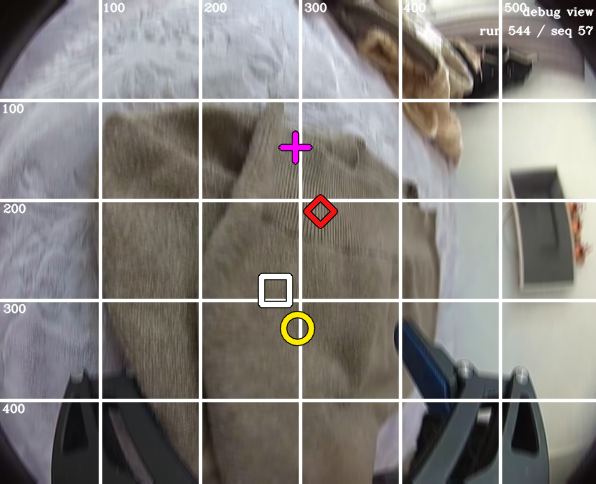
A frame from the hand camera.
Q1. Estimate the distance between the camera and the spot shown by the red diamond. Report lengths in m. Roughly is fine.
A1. approx. 0.15m

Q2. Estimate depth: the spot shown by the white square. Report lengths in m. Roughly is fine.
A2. approx. 0.12m

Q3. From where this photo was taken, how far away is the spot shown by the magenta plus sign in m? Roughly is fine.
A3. approx. 0.14m

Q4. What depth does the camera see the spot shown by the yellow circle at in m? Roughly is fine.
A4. approx. 0.13m

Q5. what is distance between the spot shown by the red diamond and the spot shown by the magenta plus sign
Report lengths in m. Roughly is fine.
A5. approx. 0.05m

